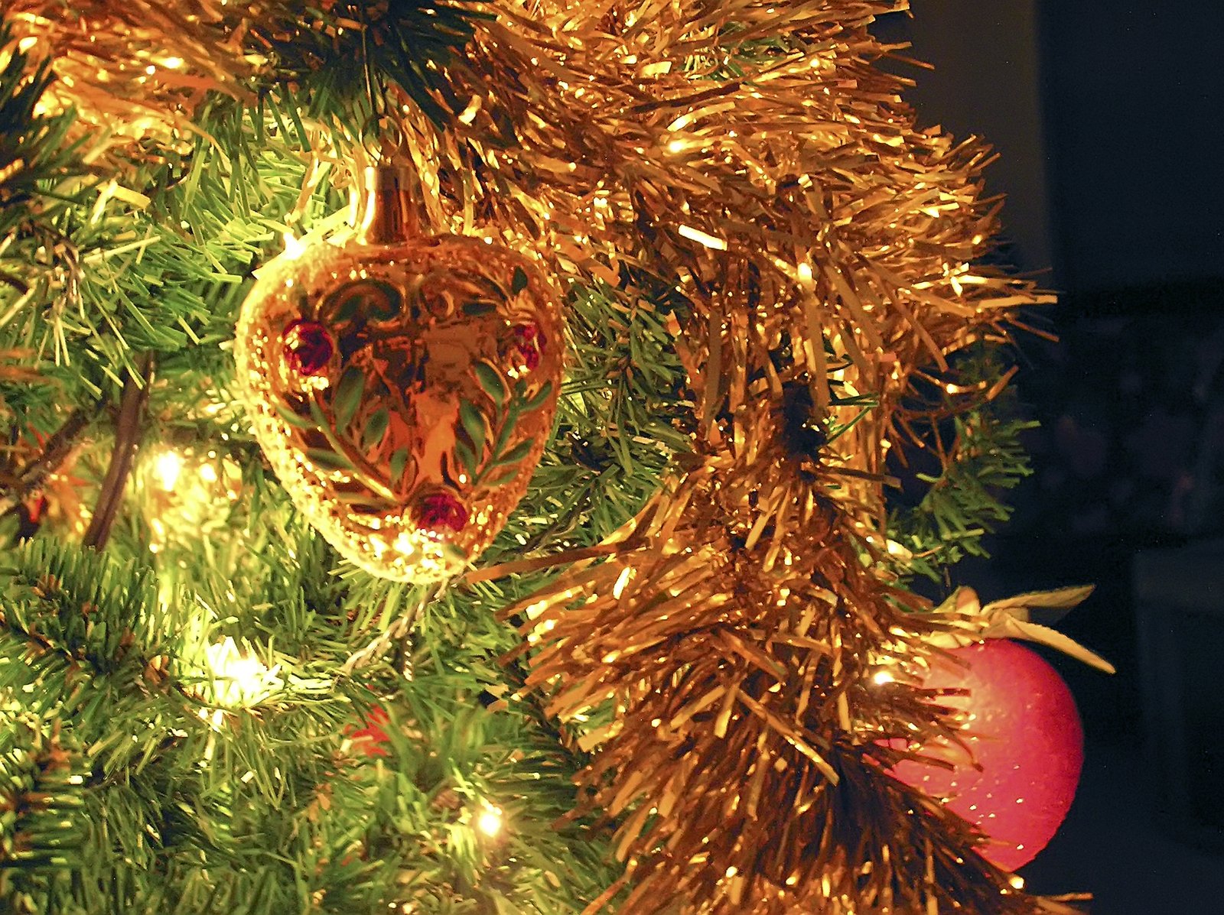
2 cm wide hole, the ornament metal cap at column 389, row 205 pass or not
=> Yes
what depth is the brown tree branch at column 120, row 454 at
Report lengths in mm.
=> About 379 mm
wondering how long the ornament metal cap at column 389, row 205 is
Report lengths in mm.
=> About 15 mm
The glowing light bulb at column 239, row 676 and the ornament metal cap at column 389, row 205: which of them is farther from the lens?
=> The glowing light bulb
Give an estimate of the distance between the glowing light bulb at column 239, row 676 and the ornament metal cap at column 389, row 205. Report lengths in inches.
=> About 4.4 in
